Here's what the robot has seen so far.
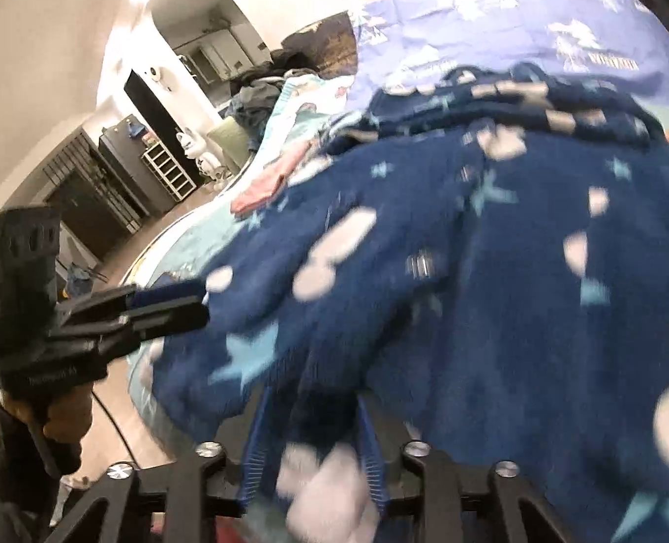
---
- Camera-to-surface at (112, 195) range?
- Around 3731 mm.
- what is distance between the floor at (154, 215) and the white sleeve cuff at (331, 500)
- Around 4720 mm.
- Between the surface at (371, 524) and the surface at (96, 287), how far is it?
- Around 4453 mm.
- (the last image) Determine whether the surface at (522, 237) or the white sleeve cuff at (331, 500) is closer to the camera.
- The white sleeve cuff at (331, 500).
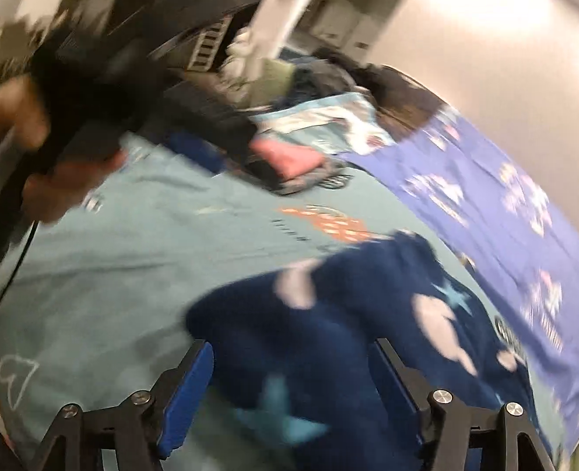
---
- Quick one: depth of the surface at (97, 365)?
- Around 116 mm.
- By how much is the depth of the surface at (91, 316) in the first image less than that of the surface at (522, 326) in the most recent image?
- 376 mm.
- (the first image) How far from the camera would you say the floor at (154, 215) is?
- Around 3887 mm.
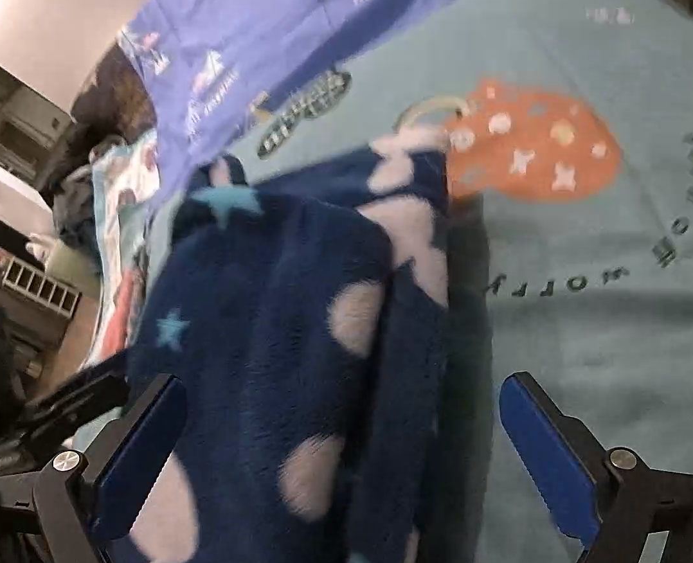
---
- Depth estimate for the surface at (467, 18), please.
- Around 335 mm.
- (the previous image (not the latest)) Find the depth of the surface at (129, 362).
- Around 128 mm.
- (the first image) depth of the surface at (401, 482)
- Around 63 mm.
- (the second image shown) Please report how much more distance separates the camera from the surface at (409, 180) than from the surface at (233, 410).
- Around 791 mm.
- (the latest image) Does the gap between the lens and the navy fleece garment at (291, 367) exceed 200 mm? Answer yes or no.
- No.
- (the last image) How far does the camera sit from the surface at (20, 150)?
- Around 2699 mm.
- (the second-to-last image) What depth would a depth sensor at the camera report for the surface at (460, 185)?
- Around 931 mm.
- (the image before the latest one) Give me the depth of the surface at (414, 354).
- Around 156 mm.
